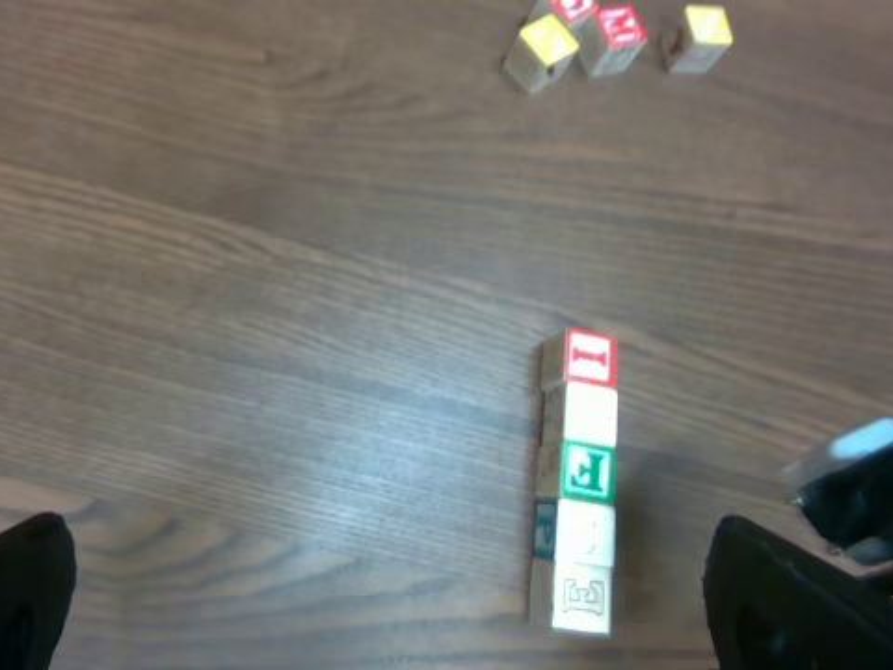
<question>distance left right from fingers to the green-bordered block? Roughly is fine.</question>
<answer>Right by 106 mm.</answer>
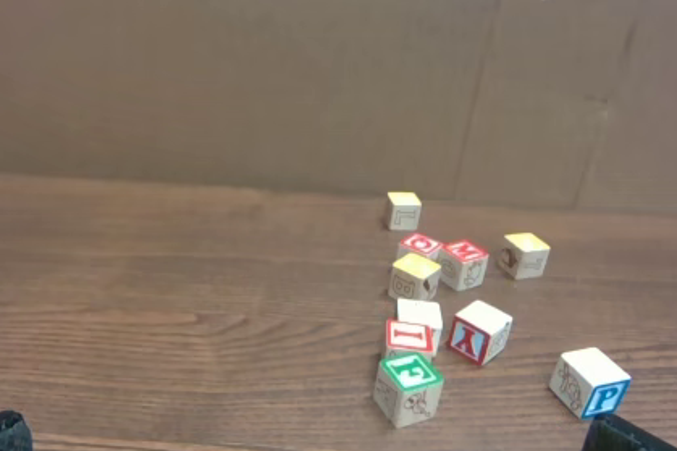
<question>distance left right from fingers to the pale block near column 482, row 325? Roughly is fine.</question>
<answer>Right by 126 mm.</answer>
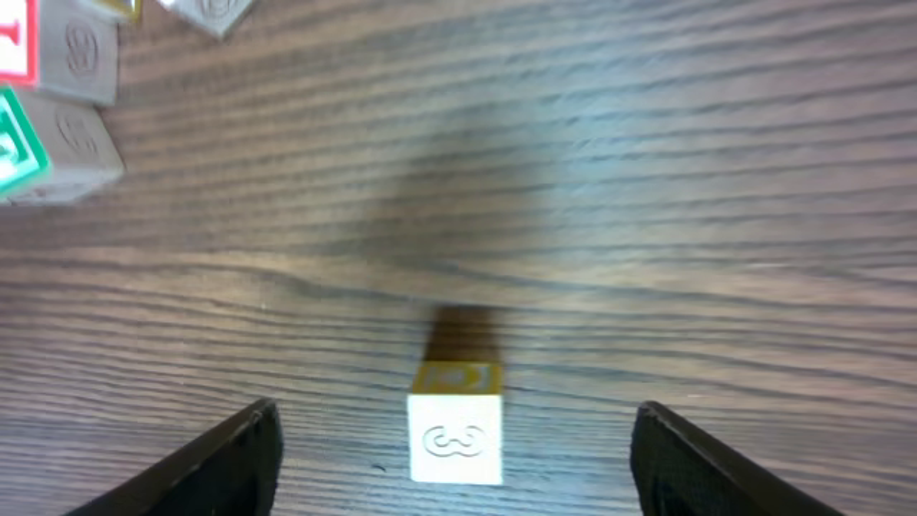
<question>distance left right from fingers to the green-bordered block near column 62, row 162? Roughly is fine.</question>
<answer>Left by 129 mm.</answer>
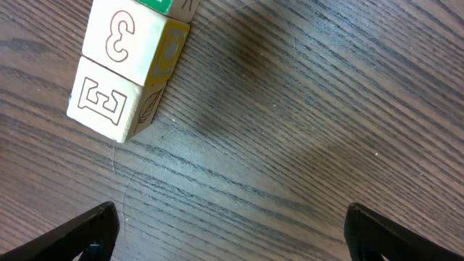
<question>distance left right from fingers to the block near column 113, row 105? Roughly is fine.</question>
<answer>Left by 51 mm.</answer>
